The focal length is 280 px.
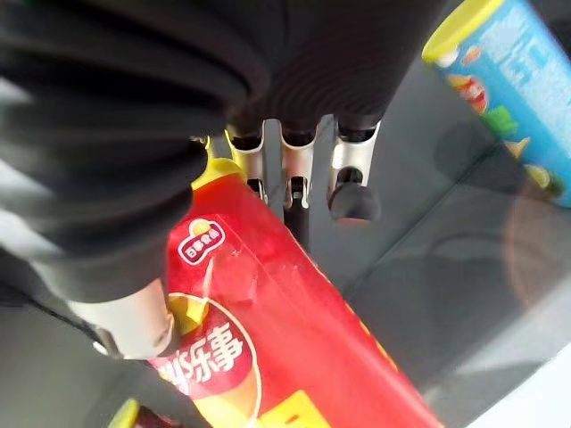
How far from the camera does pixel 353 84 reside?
0.257ft

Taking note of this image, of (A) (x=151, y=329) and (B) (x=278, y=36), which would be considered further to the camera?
(A) (x=151, y=329)

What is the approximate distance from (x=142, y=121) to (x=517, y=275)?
14.89 inches

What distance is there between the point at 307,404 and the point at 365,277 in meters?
0.419

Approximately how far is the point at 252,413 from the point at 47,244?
0.077 m

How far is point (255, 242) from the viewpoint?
0.352ft

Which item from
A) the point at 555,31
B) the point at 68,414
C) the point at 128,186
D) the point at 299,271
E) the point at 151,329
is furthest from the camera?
the point at 68,414

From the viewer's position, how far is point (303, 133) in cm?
12.4

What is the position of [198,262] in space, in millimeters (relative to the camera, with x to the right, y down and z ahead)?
(-27, 13, 103)

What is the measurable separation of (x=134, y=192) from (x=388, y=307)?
42.9 cm

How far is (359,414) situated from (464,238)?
366 mm

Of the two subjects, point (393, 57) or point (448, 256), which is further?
point (448, 256)

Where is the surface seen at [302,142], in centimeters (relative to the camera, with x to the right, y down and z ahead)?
(1.4, -4.0, 13.2)

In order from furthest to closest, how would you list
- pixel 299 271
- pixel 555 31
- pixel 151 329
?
1. pixel 555 31
2. pixel 299 271
3. pixel 151 329

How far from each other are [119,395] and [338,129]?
62.4cm

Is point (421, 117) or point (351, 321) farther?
point (421, 117)

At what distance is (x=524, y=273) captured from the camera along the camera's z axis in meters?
0.290

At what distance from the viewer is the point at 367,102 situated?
0.287 ft

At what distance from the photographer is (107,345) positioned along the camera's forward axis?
3.23 inches

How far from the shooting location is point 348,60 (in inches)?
2.70

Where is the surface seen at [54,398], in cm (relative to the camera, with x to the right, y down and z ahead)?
(-39.5, 31.1, 50.9)

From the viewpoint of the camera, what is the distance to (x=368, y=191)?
12.9 centimetres

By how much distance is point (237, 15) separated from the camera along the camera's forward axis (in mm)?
47
